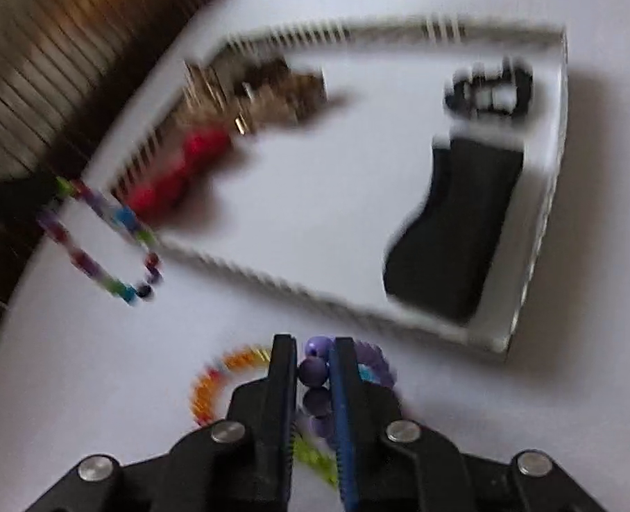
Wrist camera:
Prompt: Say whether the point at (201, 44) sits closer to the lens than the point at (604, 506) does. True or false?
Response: false

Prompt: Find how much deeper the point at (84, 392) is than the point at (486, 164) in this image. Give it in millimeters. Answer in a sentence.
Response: The point at (84, 392) sits deeper in the scene than the point at (486, 164), by 78 millimetres.

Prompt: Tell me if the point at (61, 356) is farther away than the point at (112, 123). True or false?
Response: false

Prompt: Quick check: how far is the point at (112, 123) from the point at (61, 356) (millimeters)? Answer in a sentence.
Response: As the crow flies, the point at (112, 123) to the point at (61, 356) is 393 millimetres.

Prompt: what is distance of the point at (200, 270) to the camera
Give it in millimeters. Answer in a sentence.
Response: In this image, the depth of the point at (200, 270) is roughly 290 millimetres.

